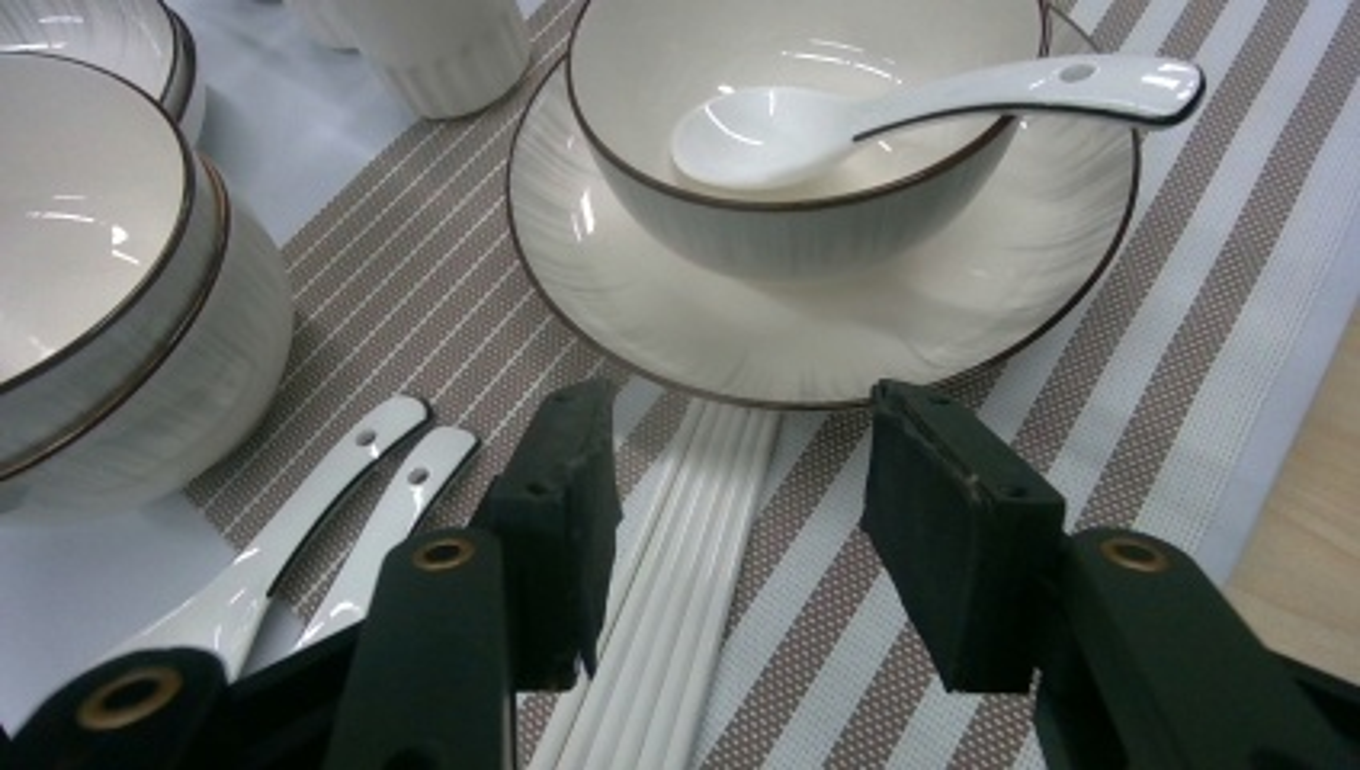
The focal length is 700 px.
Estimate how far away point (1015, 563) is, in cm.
7.0
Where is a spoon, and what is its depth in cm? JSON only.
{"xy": [761, 136], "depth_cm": 20.7}
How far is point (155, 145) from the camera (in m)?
0.188
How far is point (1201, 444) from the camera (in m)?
0.185
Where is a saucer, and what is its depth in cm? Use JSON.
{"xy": [752, 344], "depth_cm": 20.5}
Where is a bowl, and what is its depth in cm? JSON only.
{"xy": [142, 287], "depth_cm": 15.5}
